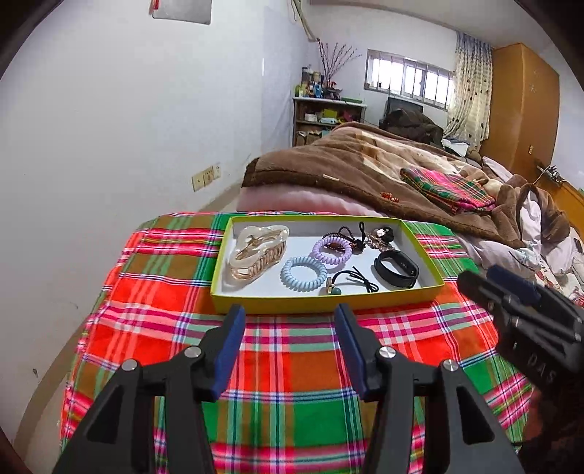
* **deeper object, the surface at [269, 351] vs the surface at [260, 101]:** surface at [260, 101]
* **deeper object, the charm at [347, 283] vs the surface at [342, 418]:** charm at [347, 283]
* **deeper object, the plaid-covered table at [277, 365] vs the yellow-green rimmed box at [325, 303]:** yellow-green rimmed box
